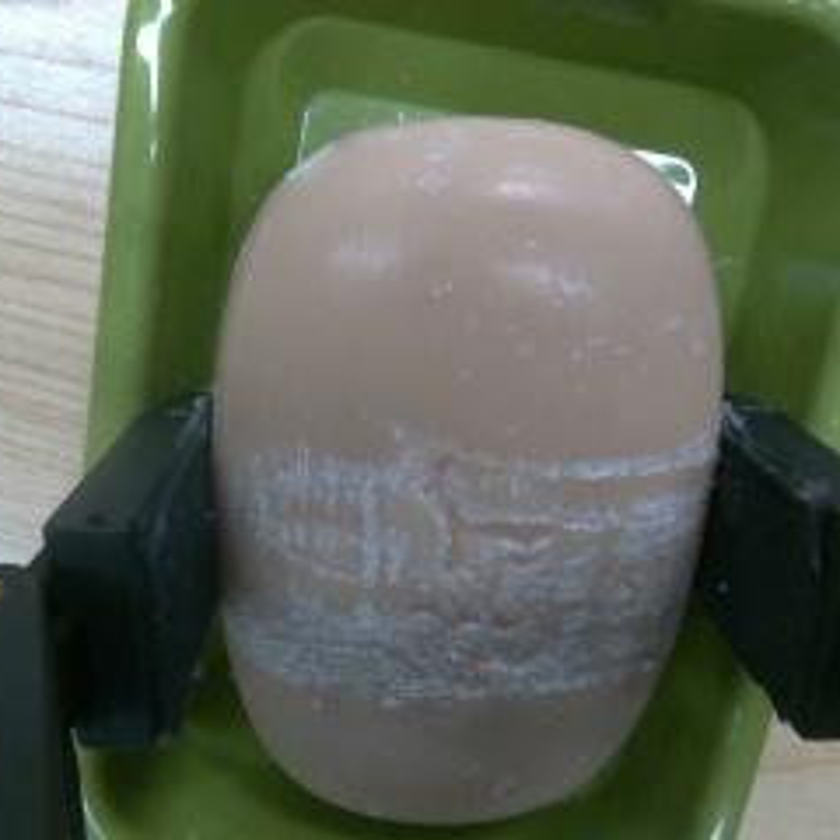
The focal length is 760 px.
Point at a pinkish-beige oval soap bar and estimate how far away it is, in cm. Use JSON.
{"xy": [467, 386], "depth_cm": 6.9}
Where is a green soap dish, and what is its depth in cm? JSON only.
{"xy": [761, 96], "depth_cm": 10.4}
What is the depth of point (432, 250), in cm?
6.7
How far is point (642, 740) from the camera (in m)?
0.12
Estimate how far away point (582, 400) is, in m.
0.07
